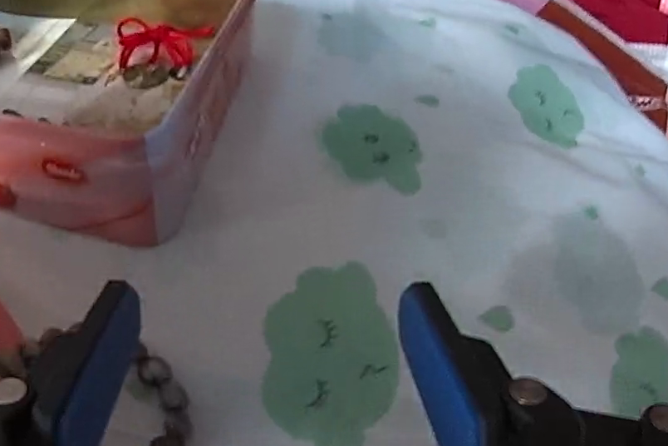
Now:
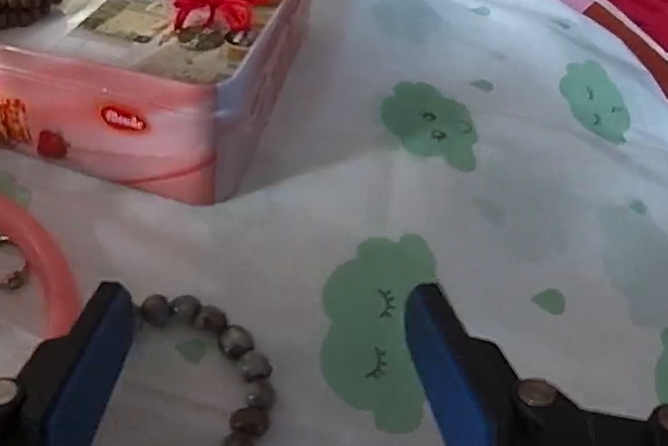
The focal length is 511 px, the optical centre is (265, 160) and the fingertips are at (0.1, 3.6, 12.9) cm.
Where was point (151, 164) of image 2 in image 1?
[93, 210]
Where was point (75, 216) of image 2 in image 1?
[22, 268]
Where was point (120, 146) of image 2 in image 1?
[63, 195]
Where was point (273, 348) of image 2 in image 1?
[212, 382]
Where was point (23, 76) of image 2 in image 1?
out of view
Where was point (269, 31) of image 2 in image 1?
[202, 69]
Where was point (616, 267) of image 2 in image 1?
[568, 277]
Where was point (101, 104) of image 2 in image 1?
[41, 157]
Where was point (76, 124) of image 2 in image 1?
[21, 176]
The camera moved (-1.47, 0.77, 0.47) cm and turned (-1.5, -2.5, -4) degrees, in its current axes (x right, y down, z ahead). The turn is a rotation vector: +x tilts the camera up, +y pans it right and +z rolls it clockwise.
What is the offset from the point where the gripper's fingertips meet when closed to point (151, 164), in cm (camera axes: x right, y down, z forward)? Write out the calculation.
Match in image 1: (93, 210)
Lens distortion: too large to triangulate
Depth by eye ≈ 16.2 cm
Right of the camera = (x - centre x) · depth / focal length = (151 - 265) · 16.2 / 511 = -3.6 cm
Down from the camera = (y - centre y) · depth / focal length = (164 - 160) · 16.2 / 511 = 0.1 cm
From the fingertips = (right, down, depth) - fingertips = (-3.6, 0.1, 16.2) - (0.1, 3.6, 12.9) = (-3.7, -3.5, 3.3) cm
Would the fingertips close on that exact spot? no
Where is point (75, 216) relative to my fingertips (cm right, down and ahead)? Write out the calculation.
Match in image 1: (22, 268)
Lens distortion: too large to triangulate
Depth by eye ≈ 16.0 cm
Right of the camera ≈ -6.3 cm
Down from the camera ≈ 1.9 cm
From the fingertips = (right, down, depth) - fingertips = (-6.3, 1.9, 16.0) - (0.1, 3.6, 12.9) = (-6.4, -1.7, 3.1) cm
Would the fingertips close on that exact spot? no
